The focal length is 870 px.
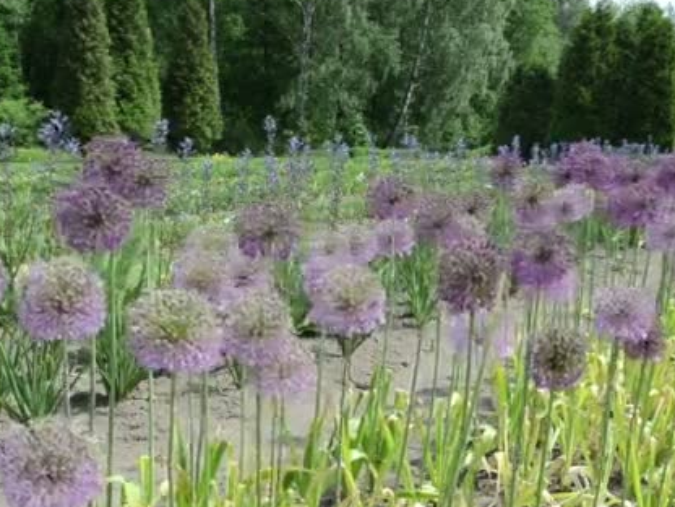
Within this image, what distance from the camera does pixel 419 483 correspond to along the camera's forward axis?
3.42 meters

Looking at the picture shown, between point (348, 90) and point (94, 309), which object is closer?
point (94, 309)

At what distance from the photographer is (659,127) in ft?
74.2

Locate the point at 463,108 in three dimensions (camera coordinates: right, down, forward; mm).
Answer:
(4661, -5382, 32224)

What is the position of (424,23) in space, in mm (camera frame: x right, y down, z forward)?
(3106, -8212, 31108)

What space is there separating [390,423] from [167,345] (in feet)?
6.31

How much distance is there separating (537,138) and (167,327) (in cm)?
2808

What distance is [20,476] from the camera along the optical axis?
61.6 inches

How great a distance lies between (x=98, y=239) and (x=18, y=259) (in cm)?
359

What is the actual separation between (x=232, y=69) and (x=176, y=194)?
23.2m

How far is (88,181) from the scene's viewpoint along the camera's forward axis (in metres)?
2.62

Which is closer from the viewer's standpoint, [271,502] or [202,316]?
[202,316]

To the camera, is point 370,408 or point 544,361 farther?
point 370,408

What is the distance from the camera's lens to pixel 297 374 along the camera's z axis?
2055 mm

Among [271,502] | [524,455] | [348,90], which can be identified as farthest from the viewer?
[348,90]

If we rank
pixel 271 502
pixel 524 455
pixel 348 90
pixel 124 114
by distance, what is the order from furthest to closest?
1. pixel 348 90
2. pixel 124 114
3. pixel 524 455
4. pixel 271 502

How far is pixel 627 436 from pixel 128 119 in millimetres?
23003

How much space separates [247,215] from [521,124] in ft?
89.8

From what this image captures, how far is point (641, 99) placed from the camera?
2253cm

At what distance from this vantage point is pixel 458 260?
2.18 metres

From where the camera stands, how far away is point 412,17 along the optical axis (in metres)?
31.5

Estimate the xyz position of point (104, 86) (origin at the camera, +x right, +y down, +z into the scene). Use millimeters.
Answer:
(-6267, -4477, 23457)

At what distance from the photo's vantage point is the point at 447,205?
3.18 meters
